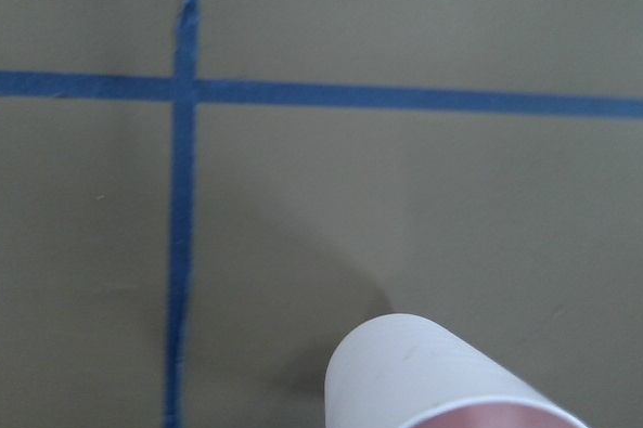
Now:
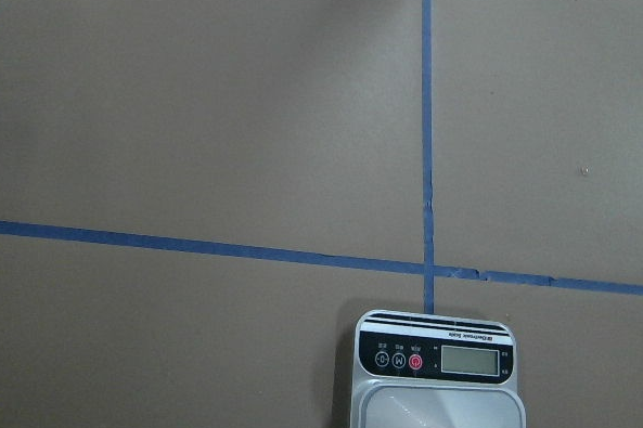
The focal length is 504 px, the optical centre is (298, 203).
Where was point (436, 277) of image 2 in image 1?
out of view
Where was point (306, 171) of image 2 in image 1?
out of view
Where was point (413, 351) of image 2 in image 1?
out of view
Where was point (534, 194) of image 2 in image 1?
out of view
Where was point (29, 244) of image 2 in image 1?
[344, 121]
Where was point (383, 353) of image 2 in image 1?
out of view
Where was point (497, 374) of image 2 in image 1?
out of view
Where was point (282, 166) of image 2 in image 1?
out of view
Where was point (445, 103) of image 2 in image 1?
out of view
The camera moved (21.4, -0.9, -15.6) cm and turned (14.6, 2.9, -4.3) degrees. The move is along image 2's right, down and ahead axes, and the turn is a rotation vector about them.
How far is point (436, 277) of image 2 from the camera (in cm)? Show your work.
Same point in image 1: out of view, so can't triangulate
Depth by eye ~ 45.7 cm
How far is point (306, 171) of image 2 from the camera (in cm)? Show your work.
Same point in image 1: out of view, so can't triangulate
Depth by eye ~ 44.9 cm
